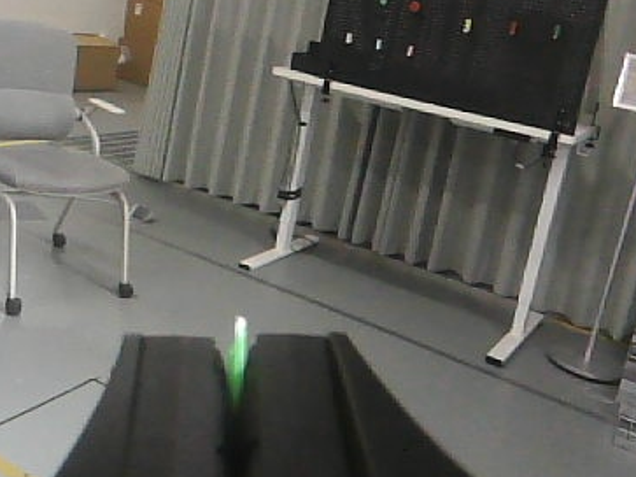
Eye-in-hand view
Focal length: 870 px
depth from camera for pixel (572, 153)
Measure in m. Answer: It's about 3.52 m away.
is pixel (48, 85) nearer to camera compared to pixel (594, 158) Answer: yep
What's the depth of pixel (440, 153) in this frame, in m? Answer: The camera is 3.74 m from pixel (440, 153).
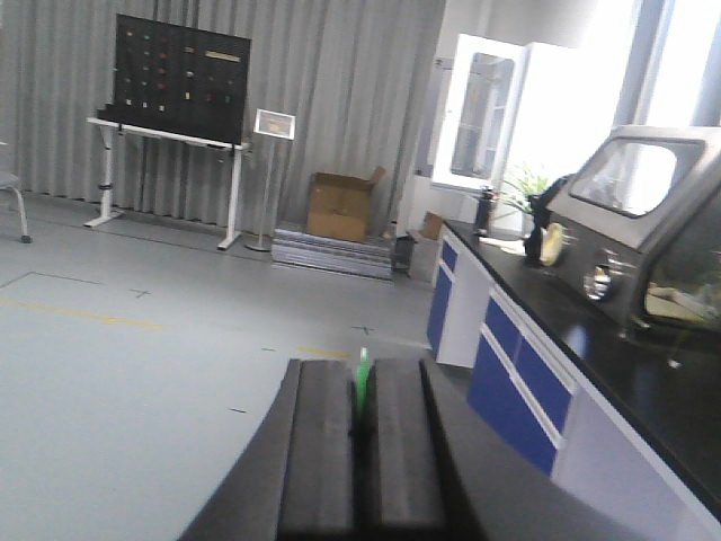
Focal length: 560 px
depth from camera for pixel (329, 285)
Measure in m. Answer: It's about 3.91 m away.
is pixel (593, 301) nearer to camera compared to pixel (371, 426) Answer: nope
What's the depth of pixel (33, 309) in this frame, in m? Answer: The camera is 2.67 m from pixel (33, 309).
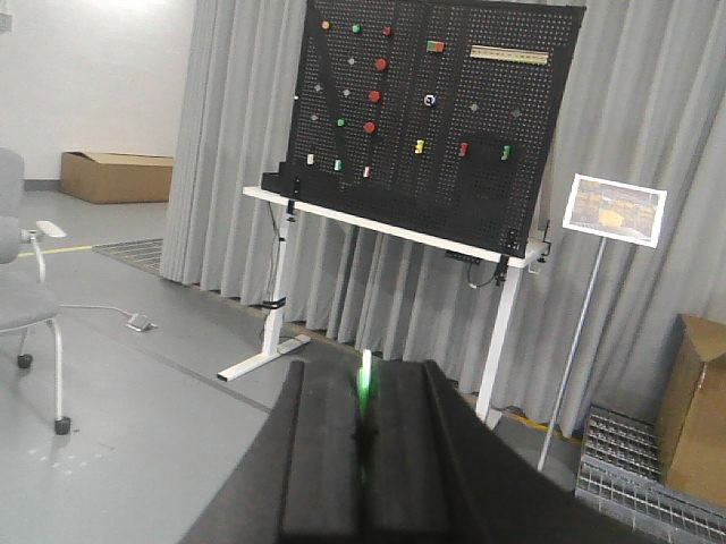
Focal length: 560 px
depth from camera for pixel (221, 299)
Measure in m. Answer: It's about 3.26 m away.
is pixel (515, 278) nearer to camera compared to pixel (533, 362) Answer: yep
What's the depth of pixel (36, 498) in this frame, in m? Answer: The camera is 1.55 m from pixel (36, 498).
